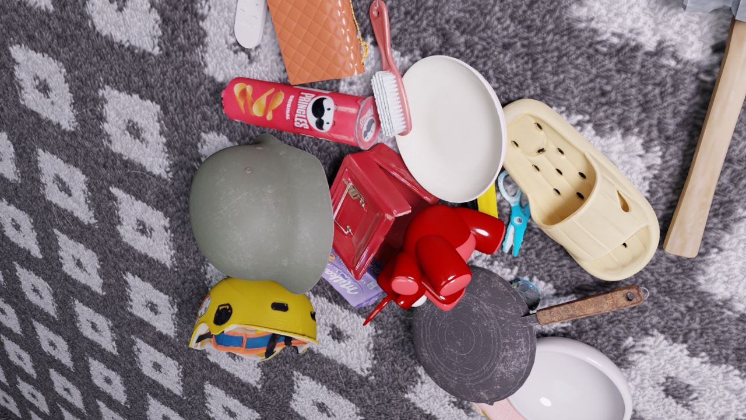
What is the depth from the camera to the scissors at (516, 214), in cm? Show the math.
Edge pixels: (507, 171), (512, 255)
Real span across the view ~ 11.3 cm
Span in the image = sqrt((512 - 507)**2 + (255 - 171)**2) = 84 px
Focal length ~ 530 px
Distance from the camera = focal length * real span / span in the image = 530 * 11.3 / 84 = 71.3 cm
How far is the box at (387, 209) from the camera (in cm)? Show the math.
Edge pixels: (350, 274), (438, 198)
Real span across the view ~ 16.9 cm
Span in the image = sqrt((438 - 350)**2 + (274 - 198)**2) = 116 px
Distance from the camera = focal length * real span / span in the image = 530 * 16.9 / 116 = 77.2 cm
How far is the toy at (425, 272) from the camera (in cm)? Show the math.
Edge pixels: (438, 204), (366, 324)
Real span across the view ~ 19.0 cm
Span in the image = sqrt((438 - 366)**2 + (324 - 204)**2) = 140 px
Distance from the camera = focal length * real span / span in the image = 530 * 19.0 / 140 = 71.9 cm
